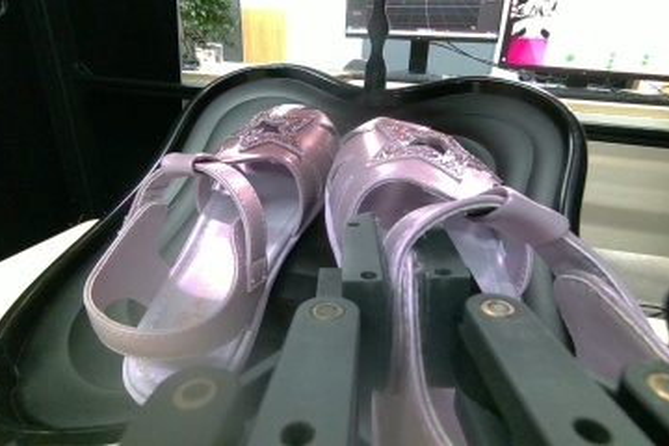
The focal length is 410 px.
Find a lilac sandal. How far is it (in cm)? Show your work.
Pixel: (201, 294)
Endpoints: (130, 394), (269, 110)
Apparent span = sqrt((269 - 130)**2 + (394 - 110)**2) = 316 px
True span ~ 15.7 cm
Depth = focal length * true span / apparent span = 410 * 15.7 / 316 = 20.4 cm
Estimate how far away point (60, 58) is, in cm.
117.1
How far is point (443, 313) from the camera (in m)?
0.08
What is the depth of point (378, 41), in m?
0.28
